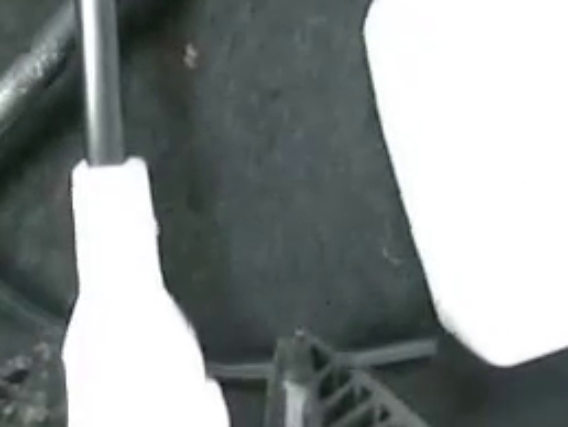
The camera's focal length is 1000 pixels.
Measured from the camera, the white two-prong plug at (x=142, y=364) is 4.7 inches away.
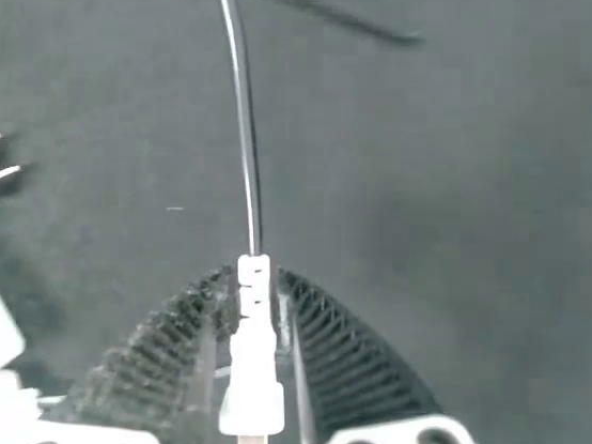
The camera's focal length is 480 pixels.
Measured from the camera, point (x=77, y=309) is 7.7 inches away.
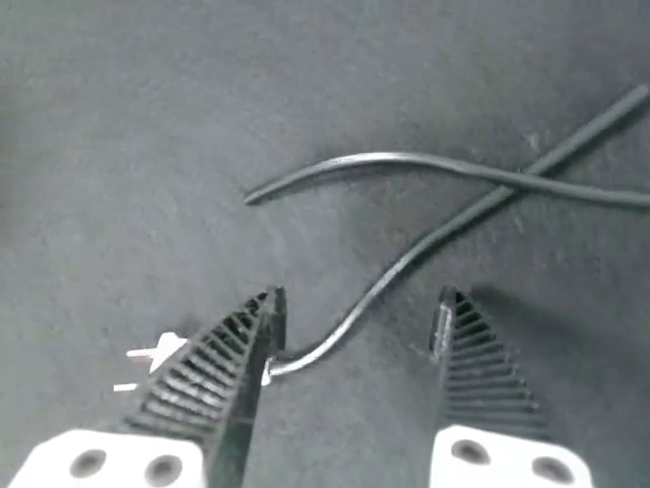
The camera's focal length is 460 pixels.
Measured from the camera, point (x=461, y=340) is 4.0 inches away.
